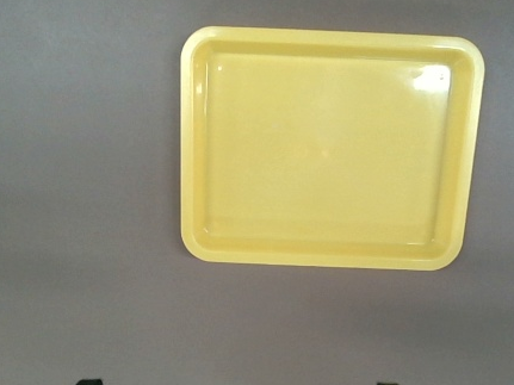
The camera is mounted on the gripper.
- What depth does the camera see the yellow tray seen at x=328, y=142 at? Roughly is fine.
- around 55 cm
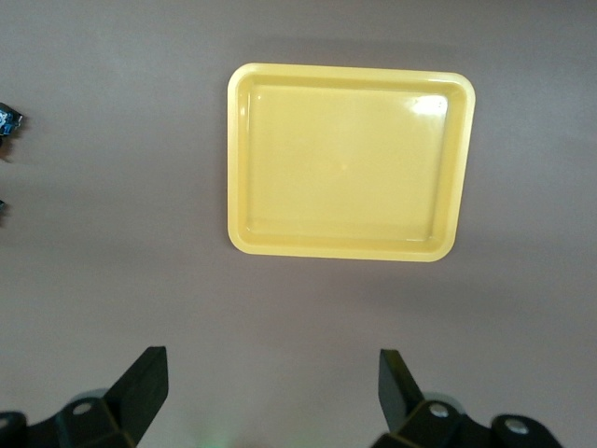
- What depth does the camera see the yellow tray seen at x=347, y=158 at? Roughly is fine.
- around 53 cm
